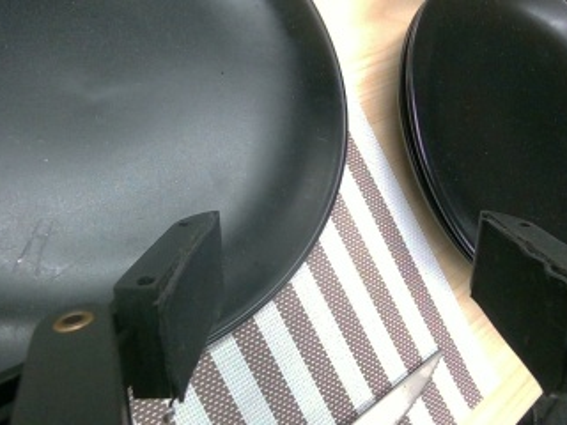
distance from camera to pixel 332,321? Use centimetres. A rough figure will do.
around 18 centimeters

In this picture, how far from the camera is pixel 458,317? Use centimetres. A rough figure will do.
around 21 centimeters

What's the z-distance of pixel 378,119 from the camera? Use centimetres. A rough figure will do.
around 21 centimeters

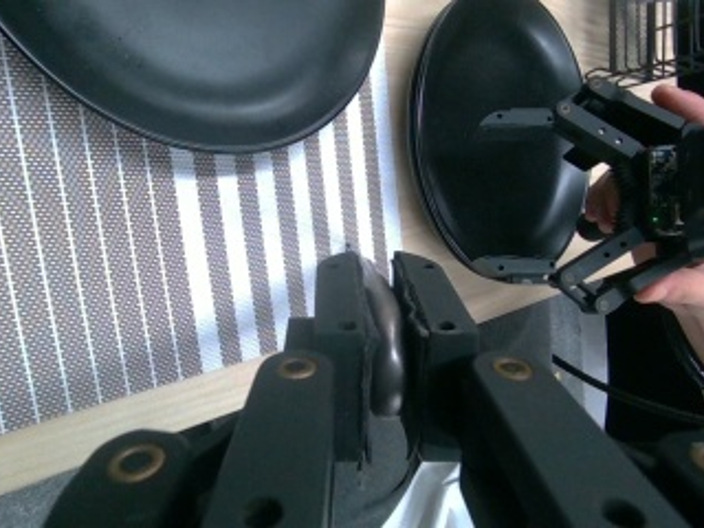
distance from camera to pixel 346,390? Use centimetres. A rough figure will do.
around 8 centimeters

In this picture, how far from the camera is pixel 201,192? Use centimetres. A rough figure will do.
around 24 centimeters

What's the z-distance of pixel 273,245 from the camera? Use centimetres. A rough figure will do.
around 27 centimeters

